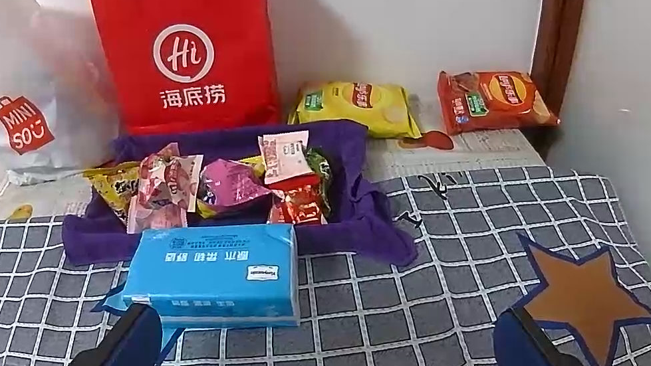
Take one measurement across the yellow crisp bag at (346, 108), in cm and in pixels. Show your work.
Physical size: about 16.7 cm
Edge pixels: (297, 105), (410, 113)
Size in the image = sqrt((410 - 297)^2 + (113 - 105)^2) = 113 px
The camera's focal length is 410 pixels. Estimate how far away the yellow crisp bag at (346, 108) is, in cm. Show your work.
Distance = focal length * physical size / size in the image = 410 * 16.7 / 113 = 60.6 cm
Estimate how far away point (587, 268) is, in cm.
38.3
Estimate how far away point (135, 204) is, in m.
0.428
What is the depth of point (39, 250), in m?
0.425
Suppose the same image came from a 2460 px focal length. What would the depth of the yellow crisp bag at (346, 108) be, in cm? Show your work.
Distance = focal length * physical size / size in the image = 2460 * 16.7 / 113 = 363.6 cm
